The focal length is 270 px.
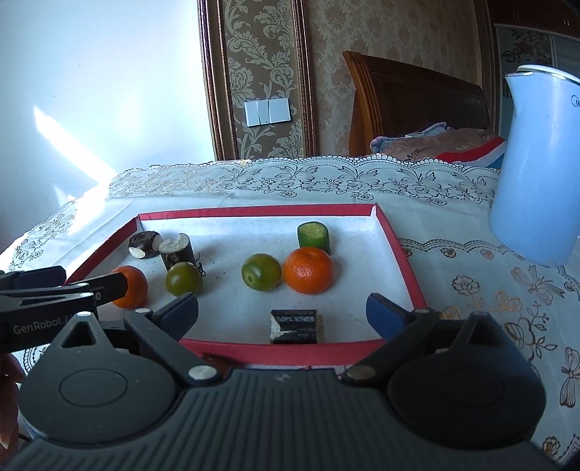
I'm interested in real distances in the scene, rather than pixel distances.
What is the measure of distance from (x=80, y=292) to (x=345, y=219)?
26.8 cm

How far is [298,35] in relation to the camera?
83.0cm

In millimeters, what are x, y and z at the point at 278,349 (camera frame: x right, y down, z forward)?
(-2, 71, 149)

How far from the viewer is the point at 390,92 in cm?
107.8

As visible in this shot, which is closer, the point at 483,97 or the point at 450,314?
the point at 450,314

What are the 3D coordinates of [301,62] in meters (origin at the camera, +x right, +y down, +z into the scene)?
(0.075, -0.633, 0.883)

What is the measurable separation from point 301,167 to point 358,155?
2.406 ft

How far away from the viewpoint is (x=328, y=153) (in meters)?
1.167

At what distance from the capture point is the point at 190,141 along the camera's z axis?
843mm

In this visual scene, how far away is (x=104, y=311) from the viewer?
214mm

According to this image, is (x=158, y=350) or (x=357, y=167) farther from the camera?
(x=357, y=167)

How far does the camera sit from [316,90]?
1012 mm

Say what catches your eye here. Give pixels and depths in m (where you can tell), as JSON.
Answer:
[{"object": "red-rimmed tray", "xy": [254, 210], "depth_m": 0.317}, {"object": "green citrus", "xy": [261, 272], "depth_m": 0.222}, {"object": "pale blue jug", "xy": [537, 163]}]

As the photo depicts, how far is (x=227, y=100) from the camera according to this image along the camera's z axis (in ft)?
2.654

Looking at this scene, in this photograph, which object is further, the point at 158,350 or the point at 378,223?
the point at 378,223

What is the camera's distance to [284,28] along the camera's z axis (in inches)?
31.25

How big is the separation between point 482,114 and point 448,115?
77.9 cm

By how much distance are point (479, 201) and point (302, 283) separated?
1.142 feet
